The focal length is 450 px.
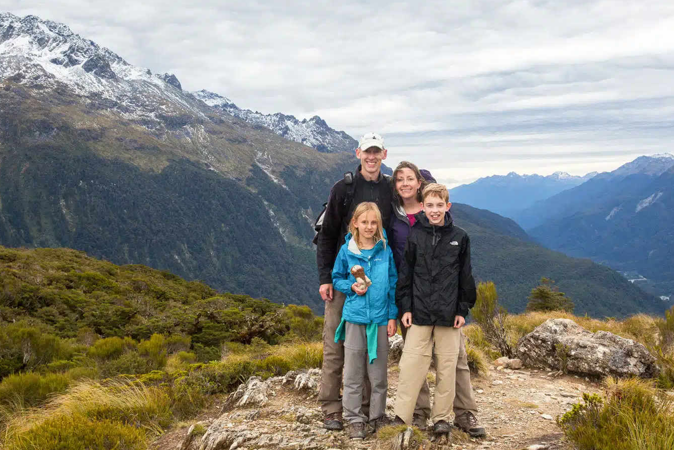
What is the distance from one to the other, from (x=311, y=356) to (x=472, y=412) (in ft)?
11.8

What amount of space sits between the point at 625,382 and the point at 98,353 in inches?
392

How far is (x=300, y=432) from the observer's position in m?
4.77

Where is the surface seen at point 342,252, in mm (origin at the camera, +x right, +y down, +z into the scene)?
(61, 293, 4681)

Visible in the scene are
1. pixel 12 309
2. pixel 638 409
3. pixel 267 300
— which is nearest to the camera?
pixel 638 409

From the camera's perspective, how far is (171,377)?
712 cm

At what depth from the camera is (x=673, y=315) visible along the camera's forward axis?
9.44 m

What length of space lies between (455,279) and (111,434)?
3.81 meters

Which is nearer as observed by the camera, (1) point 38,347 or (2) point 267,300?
(1) point 38,347

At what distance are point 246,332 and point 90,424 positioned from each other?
839 centimetres

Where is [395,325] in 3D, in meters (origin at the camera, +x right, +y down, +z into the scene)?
(0.60, 1.03, 4.58)

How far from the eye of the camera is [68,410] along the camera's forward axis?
5.42m

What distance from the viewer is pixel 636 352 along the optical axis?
7.14 meters

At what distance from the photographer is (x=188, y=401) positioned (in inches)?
242

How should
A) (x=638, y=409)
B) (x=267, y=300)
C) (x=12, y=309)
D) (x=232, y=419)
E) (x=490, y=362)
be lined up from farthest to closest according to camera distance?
(x=267, y=300) → (x=12, y=309) → (x=490, y=362) → (x=232, y=419) → (x=638, y=409)

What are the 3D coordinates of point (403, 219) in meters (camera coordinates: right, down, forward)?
(0.71, -0.05, 4.76)

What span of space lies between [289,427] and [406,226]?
8.38ft

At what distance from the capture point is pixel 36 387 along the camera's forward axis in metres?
7.15

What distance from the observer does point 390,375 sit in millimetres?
7103

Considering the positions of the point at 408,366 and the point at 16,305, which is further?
the point at 16,305

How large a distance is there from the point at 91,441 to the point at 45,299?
14.1 metres

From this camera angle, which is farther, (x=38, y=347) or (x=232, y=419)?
(x=38, y=347)

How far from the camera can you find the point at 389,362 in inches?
305
